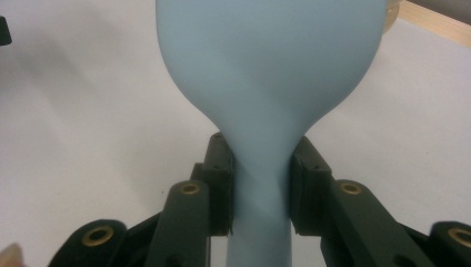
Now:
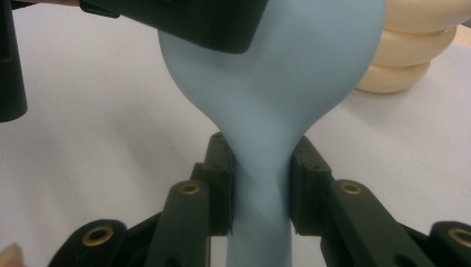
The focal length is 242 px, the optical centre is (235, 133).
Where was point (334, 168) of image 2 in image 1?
hidden
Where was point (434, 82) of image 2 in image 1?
[389, 60]
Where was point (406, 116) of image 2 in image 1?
[360, 91]
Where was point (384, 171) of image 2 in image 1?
[336, 141]
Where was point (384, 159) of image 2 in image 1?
[337, 130]
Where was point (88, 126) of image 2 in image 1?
[64, 111]
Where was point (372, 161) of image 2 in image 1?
[326, 132]
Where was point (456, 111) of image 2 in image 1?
[405, 85]
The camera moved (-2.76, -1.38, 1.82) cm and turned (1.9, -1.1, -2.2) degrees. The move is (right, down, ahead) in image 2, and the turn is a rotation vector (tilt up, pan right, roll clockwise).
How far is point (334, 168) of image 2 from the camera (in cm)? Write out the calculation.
Match in image 1: hidden, so can't triangulate
Depth ~ 19.9 cm
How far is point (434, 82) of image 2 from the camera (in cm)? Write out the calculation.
Match in image 1: (389, 60)
Lens distortion: small
Without the rotation = (389, 60) rotated by (-1.9, 1.1, 2.2) degrees = (397, 74)
Disparity in x = 397 - 434 = -37 px
Pixels from centre = 397 - 235 = 162 px
Depth = (focal length * move right - pixels from centre * move ahead) / disparity = (242 * (-2.76) - 162 * 1.82) / (-37) = (-667.92 - 294.84) / (-37) = -962.76 / (-37) = 26.0 cm
